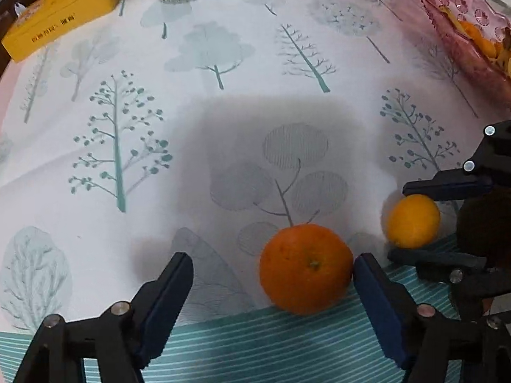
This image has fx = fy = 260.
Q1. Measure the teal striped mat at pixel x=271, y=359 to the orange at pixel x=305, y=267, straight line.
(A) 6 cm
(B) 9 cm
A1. A

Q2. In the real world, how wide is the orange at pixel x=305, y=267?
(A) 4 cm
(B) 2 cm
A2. A

